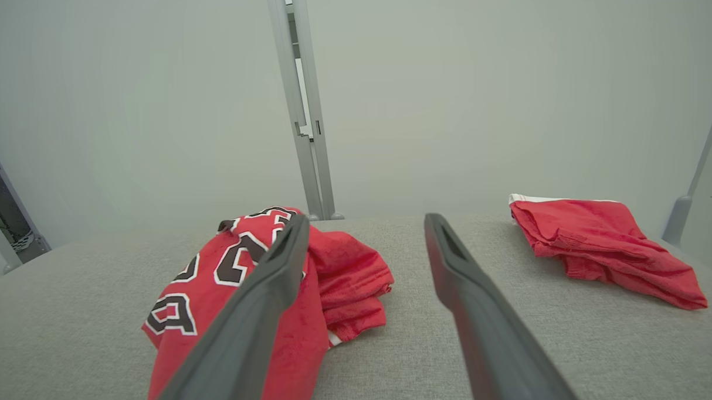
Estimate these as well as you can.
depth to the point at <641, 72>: 61.9 centimetres
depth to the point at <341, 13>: 62.5 centimetres
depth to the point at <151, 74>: 70.3 centimetres
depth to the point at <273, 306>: 7.8 centimetres
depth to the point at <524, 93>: 66.0 centimetres
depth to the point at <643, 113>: 65.4 centimetres
